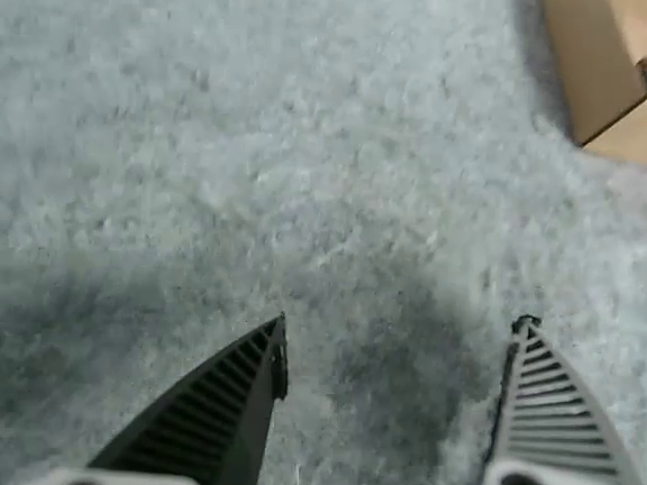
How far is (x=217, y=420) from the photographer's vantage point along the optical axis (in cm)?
9.7

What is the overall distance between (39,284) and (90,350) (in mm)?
31

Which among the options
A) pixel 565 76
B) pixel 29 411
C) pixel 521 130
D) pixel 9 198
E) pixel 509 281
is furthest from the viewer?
pixel 565 76

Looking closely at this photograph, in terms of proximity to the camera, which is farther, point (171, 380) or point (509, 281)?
point (509, 281)

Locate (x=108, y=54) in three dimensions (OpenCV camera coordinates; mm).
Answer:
(-100, -87, 236)

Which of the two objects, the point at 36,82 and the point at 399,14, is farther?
the point at 399,14

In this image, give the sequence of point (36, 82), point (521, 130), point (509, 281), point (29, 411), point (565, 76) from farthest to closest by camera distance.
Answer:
point (565, 76), point (521, 130), point (509, 281), point (36, 82), point (29, 411)

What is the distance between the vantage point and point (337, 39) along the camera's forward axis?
28.6cm

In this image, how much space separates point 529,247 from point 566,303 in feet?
0.107

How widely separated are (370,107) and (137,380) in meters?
0.177

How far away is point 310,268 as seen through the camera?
0.218 meters

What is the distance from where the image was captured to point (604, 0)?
0.304 metres

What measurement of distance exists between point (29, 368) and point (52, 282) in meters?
0.032

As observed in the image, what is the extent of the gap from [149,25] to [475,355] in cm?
22.0

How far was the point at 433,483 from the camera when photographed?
0.194 metres

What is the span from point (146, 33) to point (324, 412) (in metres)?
0.196

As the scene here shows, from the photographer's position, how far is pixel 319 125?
0.255 m

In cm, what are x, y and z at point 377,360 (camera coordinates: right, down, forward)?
(2.3, 4.9, 20.9)

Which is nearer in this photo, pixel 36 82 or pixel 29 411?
pixel 29 411

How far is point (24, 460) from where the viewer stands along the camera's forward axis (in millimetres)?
160

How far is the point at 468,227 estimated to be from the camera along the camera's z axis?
0.255m

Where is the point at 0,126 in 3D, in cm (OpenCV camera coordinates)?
(-13.1, -4.7, 20.5)

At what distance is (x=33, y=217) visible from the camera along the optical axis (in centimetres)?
19.3
